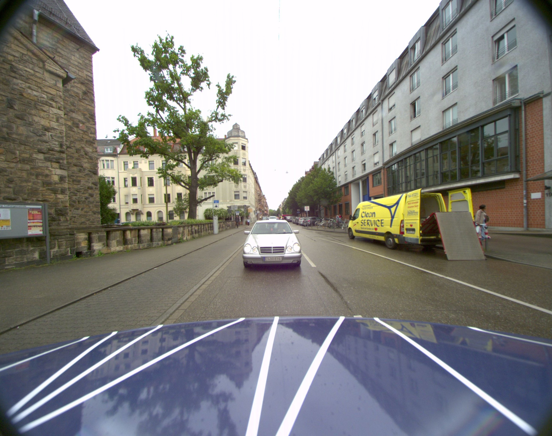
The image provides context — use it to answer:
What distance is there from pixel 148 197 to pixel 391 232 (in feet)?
153

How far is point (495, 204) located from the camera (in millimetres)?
12369

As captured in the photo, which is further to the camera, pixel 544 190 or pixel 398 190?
pixel 398 190

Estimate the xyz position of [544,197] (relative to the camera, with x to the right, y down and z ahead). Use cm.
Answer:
(1396, -116, 1013)

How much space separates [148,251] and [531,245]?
55.5 feet

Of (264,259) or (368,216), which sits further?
(368,216)

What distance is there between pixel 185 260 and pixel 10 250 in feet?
15.8

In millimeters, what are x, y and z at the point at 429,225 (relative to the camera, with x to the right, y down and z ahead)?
(5674, 186, 7208)

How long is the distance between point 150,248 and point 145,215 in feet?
127

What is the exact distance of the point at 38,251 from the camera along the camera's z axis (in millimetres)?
6323

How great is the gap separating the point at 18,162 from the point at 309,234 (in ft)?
55.7

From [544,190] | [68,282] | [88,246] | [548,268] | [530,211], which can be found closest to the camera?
[68,282]

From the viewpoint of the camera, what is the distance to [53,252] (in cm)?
664

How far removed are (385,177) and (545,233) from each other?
1545 cm

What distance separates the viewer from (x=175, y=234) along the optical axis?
1169 cm

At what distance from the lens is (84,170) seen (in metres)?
9.96

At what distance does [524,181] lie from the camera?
35.5ft

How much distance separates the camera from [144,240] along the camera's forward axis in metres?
9.42

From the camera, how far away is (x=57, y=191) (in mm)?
6831

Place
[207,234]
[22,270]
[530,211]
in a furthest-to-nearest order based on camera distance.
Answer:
1. [207,234]
2. [530,211]
3. [22,270]

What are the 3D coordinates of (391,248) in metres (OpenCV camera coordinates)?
(5.18, 1.30, 8.79)

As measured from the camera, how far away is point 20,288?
4581mm

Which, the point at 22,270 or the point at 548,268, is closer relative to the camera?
the point at 548,268
